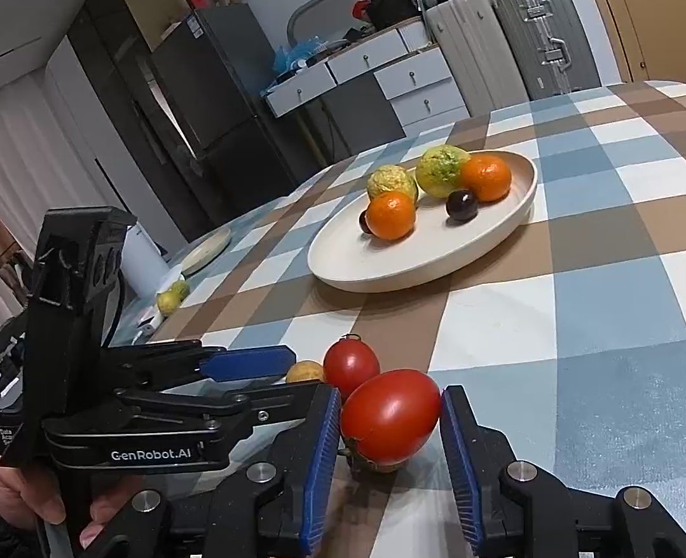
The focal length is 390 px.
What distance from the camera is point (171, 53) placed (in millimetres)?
1974

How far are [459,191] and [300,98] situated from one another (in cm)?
189.3

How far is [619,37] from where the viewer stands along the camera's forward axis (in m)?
1.439

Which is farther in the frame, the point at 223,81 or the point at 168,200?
the point at 168,200

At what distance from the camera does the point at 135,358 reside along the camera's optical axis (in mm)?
207

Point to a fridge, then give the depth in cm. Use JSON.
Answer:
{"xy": [193, 80], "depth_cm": 205.8}

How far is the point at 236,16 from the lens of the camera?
78.93 inches

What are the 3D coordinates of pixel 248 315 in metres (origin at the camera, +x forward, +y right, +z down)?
(0.367, -0.091, 0.034)

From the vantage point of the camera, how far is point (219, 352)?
234 mm

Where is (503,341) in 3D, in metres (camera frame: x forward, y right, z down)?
(0.181, 0.080, 0.031)

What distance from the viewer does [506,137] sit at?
0.432 metres

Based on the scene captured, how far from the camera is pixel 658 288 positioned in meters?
0.148

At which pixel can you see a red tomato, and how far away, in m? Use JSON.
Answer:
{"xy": [350, 364], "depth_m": 0.186}

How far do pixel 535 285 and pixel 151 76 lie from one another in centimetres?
287.7

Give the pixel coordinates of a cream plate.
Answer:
(371, 271)

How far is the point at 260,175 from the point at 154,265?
1.319m

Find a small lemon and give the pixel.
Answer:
[172,298]

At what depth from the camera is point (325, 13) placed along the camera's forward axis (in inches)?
78.39

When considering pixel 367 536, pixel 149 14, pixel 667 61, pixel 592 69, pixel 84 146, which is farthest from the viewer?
pixel 84 146

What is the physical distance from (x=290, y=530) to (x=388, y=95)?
1.969 meters

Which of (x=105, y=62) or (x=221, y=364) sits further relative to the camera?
(x=105, y=62)
